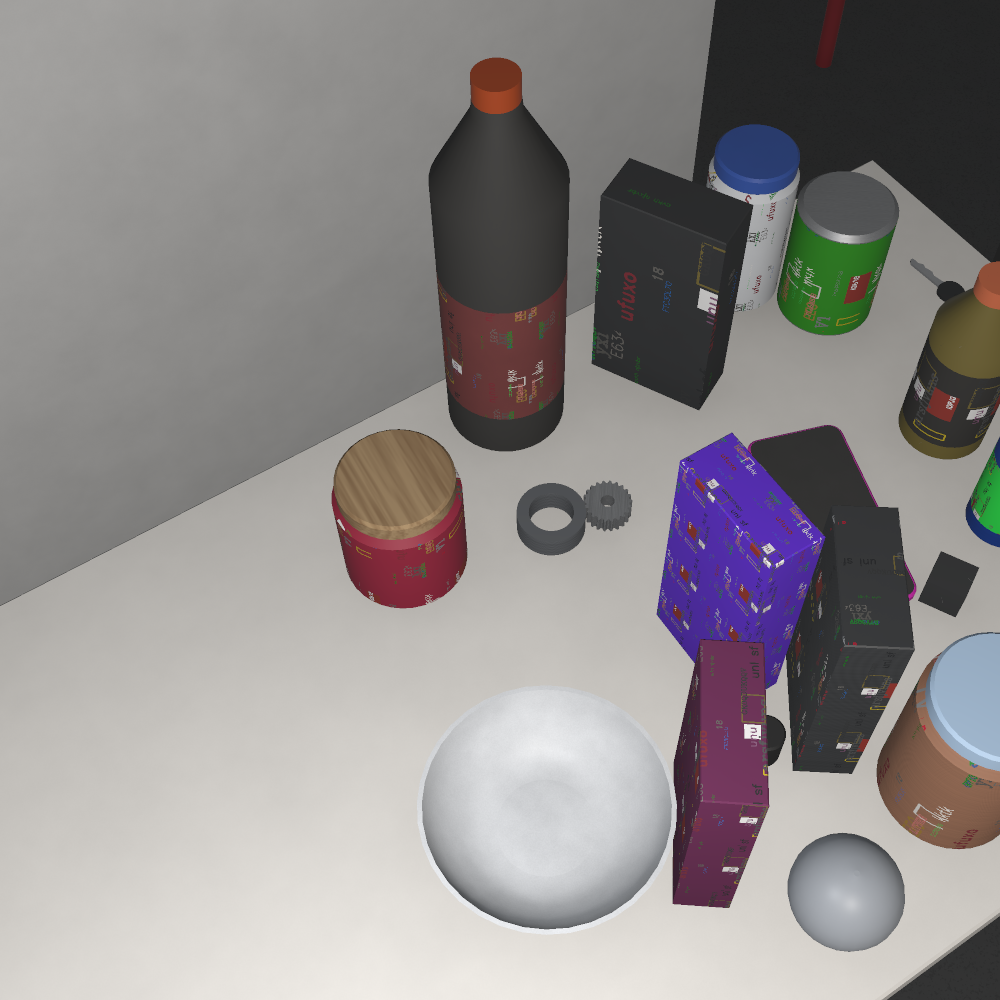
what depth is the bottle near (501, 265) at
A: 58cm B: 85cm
B
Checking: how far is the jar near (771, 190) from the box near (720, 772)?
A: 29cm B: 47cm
B
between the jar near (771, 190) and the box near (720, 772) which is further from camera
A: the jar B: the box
A
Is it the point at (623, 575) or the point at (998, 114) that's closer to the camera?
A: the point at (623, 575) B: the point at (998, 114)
A
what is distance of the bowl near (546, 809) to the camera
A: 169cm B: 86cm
B
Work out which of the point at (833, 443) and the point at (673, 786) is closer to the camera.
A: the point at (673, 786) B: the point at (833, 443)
A
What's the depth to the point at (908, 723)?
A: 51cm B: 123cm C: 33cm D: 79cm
D
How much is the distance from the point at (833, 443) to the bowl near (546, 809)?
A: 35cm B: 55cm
A
